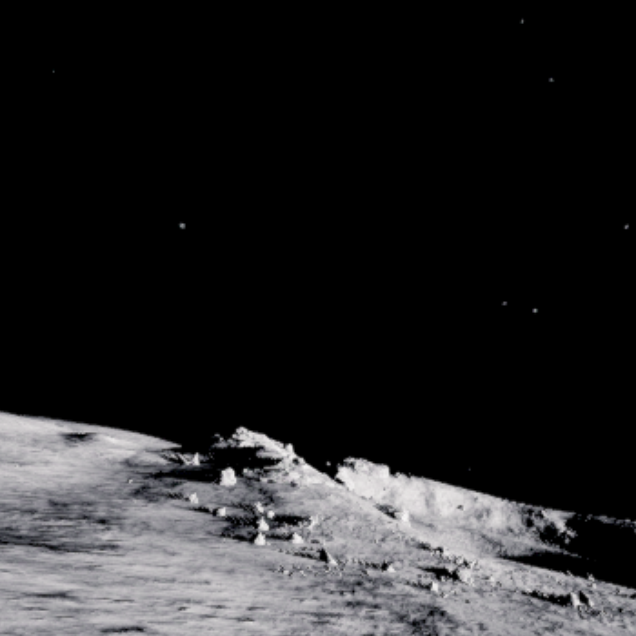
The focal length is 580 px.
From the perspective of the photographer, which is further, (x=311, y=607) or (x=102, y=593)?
(x=311, y=607)

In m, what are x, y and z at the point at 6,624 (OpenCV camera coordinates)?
(-6.25, 6.28, 11.36)

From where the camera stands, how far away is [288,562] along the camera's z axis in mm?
40532

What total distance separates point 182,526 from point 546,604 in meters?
34.6

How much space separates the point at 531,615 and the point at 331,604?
71.2 ft

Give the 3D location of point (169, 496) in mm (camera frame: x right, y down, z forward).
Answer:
(-19173, 24248, 74876)

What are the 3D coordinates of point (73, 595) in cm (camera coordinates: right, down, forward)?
(-676, 785, 1566)

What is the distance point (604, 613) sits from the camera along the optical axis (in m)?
47.1

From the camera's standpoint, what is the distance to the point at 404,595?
35.3m

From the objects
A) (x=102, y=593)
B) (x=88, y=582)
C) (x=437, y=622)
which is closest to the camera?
(x=102, y=593)

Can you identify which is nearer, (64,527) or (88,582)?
(88,582)

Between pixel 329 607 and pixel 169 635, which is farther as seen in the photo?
pixel 329 607

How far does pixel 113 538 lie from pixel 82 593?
2226 cm

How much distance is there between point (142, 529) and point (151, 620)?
32440 millimetres

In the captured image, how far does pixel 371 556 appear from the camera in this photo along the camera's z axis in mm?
56120

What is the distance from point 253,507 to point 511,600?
3710cm

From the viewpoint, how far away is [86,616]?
13.5 m

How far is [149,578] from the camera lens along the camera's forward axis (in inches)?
880

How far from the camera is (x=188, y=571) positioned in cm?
2755

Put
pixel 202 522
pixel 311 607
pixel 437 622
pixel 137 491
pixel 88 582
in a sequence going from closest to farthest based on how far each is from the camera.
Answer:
pixel 88 582 < pixel 311 607 < pixel 437 622 < pixel 202 522 < pixel 137 491

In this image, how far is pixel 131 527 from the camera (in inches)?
1746

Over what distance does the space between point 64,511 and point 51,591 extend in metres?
35.5

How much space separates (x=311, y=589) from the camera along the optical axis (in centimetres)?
2967
